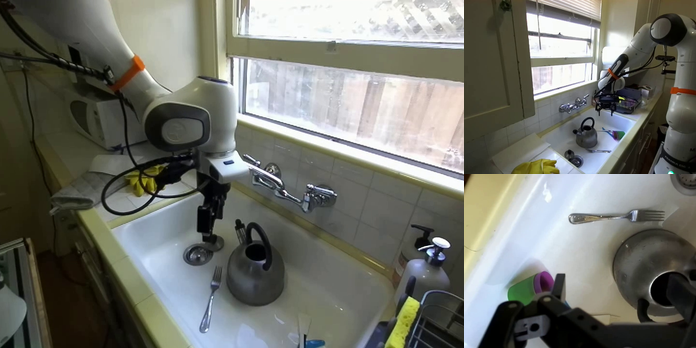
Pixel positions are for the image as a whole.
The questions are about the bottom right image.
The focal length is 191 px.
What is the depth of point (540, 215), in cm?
44.0
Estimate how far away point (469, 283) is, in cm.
34.2
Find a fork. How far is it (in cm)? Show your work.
Pixel: (600, 218)
Edges: (568, 218), (664, 214)
Apparent size = sqrt((664 - 568)**2 + (218 - 214)**2) = 96 px
True size ~ 22.0 cm
Distance from the camera = focal length * true size / apparent size = 191 * 22.0 / 96 = 43.8 cm
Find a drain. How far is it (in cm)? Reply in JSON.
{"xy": [694, 175], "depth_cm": 41.4}
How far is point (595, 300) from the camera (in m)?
0.516
